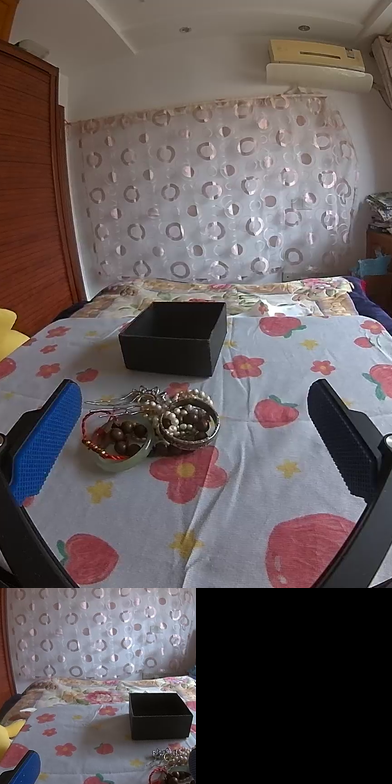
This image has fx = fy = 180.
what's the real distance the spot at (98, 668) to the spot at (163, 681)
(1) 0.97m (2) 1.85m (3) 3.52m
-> (1)
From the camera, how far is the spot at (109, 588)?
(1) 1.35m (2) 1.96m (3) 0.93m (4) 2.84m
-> (2)
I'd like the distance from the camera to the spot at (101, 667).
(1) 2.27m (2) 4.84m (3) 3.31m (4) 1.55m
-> (1)
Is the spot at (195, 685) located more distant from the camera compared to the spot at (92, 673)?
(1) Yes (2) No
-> (2)
